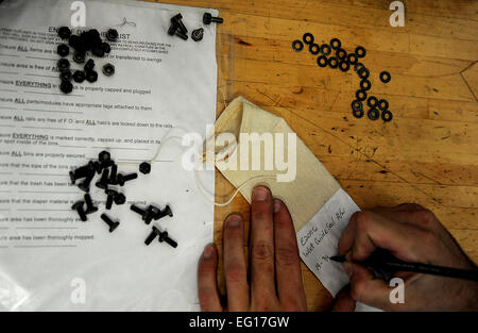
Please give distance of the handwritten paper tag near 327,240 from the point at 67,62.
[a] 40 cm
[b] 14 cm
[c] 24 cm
c
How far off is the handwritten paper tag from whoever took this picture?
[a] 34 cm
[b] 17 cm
a
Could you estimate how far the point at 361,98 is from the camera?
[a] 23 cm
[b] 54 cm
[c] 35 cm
c
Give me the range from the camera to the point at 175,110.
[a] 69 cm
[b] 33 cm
b
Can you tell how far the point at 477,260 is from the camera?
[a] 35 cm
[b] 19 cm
a
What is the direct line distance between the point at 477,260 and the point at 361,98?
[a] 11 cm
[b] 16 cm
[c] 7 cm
b
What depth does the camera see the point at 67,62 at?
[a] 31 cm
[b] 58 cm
a
